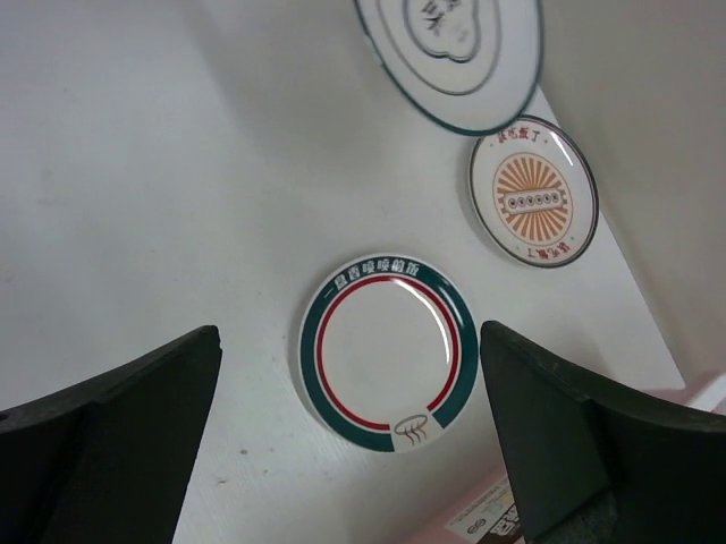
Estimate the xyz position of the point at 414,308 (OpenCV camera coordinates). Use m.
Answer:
(0.048, 0.033, 0.435)

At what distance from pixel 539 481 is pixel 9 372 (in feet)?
1.207

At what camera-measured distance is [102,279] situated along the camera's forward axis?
0.349 metres

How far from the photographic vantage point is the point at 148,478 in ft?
0.327

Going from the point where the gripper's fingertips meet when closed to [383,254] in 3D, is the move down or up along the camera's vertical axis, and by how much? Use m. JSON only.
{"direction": "up", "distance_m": 0.039}

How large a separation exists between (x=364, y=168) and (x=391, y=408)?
0.232 metres

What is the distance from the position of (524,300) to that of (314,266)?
0.235 metres

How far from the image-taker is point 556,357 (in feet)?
0.358

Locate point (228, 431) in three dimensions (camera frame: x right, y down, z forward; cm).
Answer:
(-11.1, 12.7, 36.3)

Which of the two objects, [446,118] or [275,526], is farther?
[275,526]

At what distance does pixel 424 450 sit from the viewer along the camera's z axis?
0.419m

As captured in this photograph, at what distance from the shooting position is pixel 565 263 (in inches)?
19.36

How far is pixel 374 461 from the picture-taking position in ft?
1.312

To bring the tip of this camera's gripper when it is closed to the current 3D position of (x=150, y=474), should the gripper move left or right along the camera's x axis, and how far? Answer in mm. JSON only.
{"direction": "left", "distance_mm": 44}

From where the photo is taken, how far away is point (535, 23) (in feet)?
1.055

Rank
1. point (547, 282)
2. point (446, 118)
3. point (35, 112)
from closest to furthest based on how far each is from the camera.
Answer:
point (446, 118), point (35, 112), point (547, 282)

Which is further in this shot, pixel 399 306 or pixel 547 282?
pixel 547 282

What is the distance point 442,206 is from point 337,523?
0.315m

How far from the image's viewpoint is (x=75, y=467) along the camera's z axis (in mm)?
76

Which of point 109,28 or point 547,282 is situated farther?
point 547,282

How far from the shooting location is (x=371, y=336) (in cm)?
41.7

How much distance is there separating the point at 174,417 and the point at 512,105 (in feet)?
0.961

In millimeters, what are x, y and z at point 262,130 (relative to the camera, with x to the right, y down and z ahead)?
(-95, -133, 412)

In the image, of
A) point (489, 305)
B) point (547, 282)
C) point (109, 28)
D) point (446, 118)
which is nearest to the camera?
point (446, 118)

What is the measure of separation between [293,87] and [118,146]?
0.166m

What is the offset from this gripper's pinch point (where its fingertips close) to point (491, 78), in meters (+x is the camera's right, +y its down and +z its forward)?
(0.090, -0.151, 0.150)

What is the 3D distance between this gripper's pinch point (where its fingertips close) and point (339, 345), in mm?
261
